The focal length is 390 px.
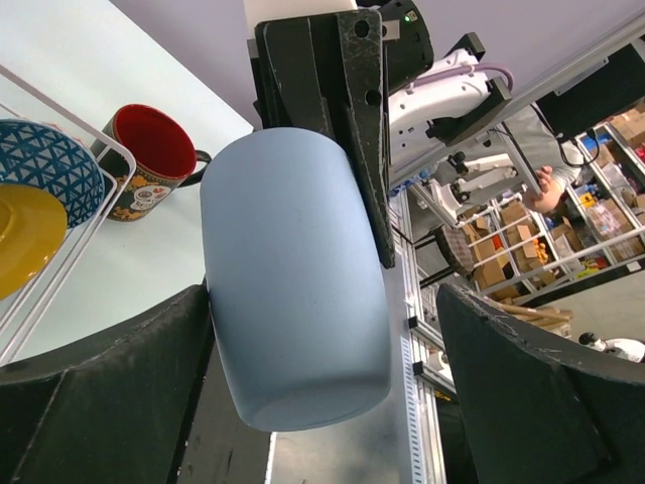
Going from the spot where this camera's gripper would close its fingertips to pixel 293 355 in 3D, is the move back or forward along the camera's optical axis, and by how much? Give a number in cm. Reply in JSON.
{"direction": "back", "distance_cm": 3.7}

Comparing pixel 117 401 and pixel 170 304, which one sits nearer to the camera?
pixel 117 401

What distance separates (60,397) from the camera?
0.07m

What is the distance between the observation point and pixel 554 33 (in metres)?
0.74

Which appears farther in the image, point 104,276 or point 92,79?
point 92,79

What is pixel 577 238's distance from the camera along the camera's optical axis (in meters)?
4.17

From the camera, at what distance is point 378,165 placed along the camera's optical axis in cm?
16.8

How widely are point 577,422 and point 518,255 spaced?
453.8 cm

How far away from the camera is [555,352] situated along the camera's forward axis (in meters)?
0.08

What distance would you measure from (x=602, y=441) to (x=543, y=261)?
15.006ft

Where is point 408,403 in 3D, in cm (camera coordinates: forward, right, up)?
(80.5, 18.0, -32.5)

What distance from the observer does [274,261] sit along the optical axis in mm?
123

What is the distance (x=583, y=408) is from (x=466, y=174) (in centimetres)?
160.0

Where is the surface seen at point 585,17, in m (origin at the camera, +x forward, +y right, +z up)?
(0.718, 0.491, 0.423)

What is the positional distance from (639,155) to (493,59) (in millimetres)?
4347

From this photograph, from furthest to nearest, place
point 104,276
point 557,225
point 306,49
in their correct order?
1. point 557,225
2. point 104,276
3. point 306,49

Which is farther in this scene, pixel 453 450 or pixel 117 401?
pixel 453 450

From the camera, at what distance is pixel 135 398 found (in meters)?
0.09

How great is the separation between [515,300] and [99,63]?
4594mm

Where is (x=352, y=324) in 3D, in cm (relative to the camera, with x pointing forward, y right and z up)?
(11.8, 0.9, -2.3)

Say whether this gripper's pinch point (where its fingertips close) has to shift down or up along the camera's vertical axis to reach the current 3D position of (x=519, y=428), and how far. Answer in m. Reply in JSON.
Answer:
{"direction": "down", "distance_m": 0.023}

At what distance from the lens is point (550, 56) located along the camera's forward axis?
770 millimetres

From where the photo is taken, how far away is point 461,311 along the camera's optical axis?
12.2 cm

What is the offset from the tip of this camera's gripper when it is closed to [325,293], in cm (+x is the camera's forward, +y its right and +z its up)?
(-3.0, 0.3, 0.3)

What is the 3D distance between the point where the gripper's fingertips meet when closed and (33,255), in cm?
25.5

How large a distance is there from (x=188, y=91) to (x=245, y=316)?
71.9 cm

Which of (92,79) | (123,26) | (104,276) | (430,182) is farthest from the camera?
(430,182)
